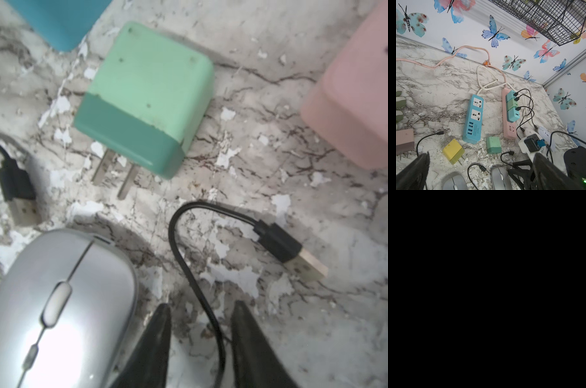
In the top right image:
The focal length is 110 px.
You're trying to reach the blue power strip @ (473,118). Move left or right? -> Left, as far as I can tell.
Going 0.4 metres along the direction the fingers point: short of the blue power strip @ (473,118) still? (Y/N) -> N
